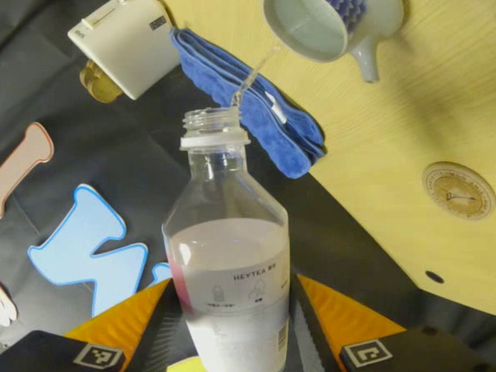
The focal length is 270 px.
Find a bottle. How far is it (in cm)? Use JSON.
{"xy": [225, 224], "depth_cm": 10.3}
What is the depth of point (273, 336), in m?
0.107
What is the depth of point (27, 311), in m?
0.473
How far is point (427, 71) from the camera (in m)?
0.151
